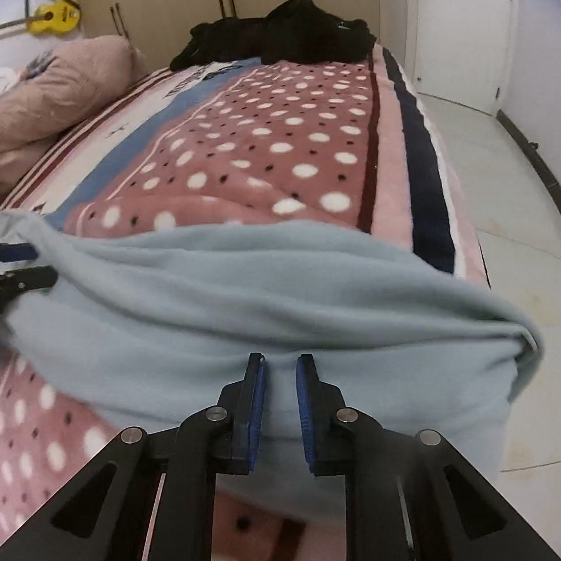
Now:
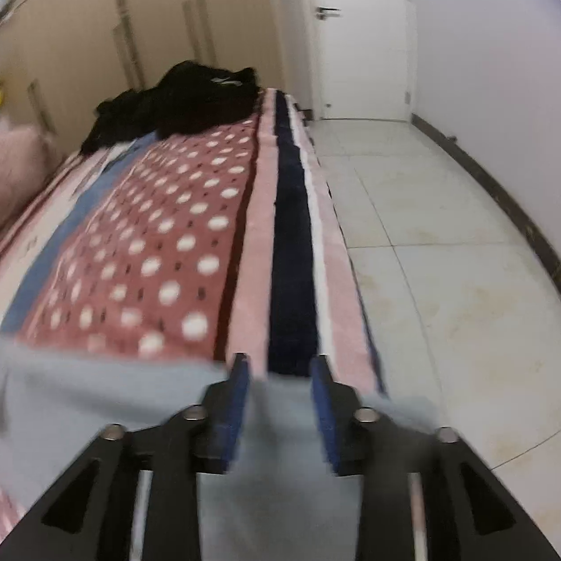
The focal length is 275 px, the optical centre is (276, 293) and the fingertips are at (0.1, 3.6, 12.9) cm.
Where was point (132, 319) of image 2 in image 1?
[261, 184]
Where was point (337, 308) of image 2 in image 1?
[463, 229]
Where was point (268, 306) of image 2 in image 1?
[409, 203]
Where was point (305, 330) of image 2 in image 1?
[443, 233]
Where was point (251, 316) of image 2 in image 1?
[394, 206]
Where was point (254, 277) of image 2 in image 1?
[393, 178]
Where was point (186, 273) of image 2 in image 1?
[323, 159]
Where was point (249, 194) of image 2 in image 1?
[377, 117]
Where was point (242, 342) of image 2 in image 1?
[387, 224]
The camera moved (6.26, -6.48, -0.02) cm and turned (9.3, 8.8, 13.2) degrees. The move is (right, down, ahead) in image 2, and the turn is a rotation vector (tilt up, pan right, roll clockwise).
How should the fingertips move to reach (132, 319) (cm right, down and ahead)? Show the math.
In image 1: (261, 184)
Lens distortion: too large to triangulate
Depth ≈ 20.8 cm
Right of the camera ≈ -12.2 cm
Down from the camera ≈ 2.3 cm
From the fingertips = (right, down, depth) − fingertips = (-12.2, 2.3, 20.8) − (0.1, 3.6, 12.9) = (-12.3, -1.3, 7.9) cm
Between the fingers? no
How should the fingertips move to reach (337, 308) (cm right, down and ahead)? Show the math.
In image 1: (463, 229)
Lens distortion: too large to triangulate
Depth ≈ 21.4 cm
Right of the camera = (x − centre x) × depth / focal length = (337 − 276) × 21.4 / 275 = 4.7 cm
Down from the camera = (y − centre y) × depth / focal length = (308 − 293) × 21.4 / 275 = 1.2 cm
From the fingertips = (right, down, depth) − fingertips = (4.7, 1.2, 21.4) − (0.1, 3.6, 12.9) = (4.6, -2.4, 8.5) cm
Between the fingers? no
